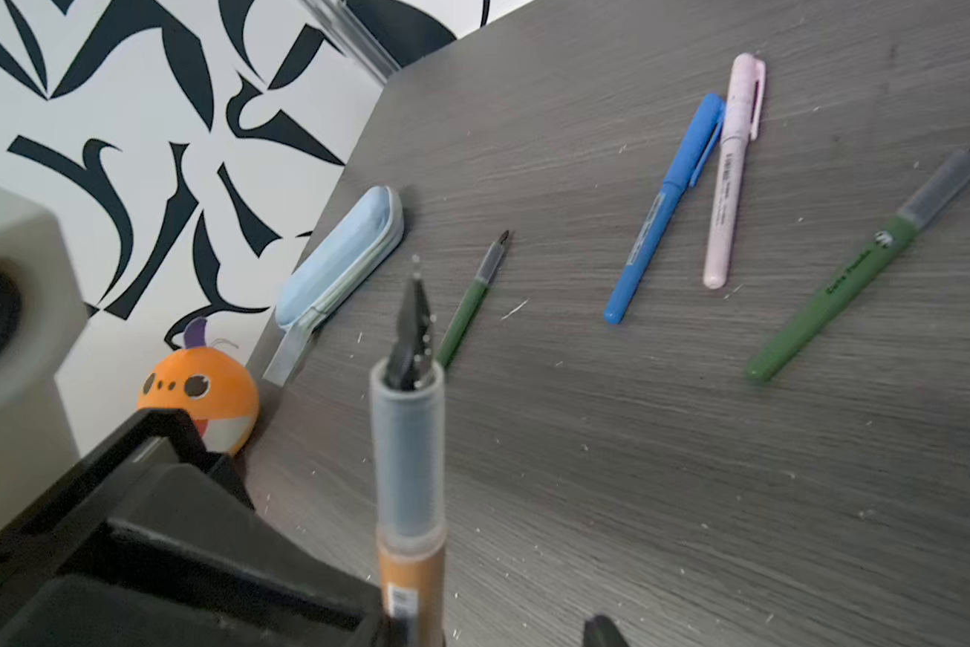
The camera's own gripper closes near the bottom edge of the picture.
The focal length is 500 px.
Is the blue pen at <660, 212> leftward or rightward of the gripper?
Answer:
Right
Is the pink pen at <729, 173> leftward or rightward of the gripper?
Answer:
Right
Is the green pen at <833, 290> leftward or rightward of the gripper?
Answer:
Right
What's the image-vertical offset of the blue pen at <660, 212> from the gripper's line in the wrist camera in millimeters?
Answer:
Up by 29 mm
Determine the vertical component, in the gripper camera image, of the pink pen at <729, 173>'s offset from the gripper's pointing line. Give it in millimeters.
Answer:
Up by 50 mm
Tell me whether the jaws would still fall short of the green pen at <833, 290> once pushed 300 mm along their axis. Yes or no?
Answer:
No
What is the forward (approach-axis) distance from the jaw tips to the pink pen at <729, 173> in millimeters?
Answer:
210 mm
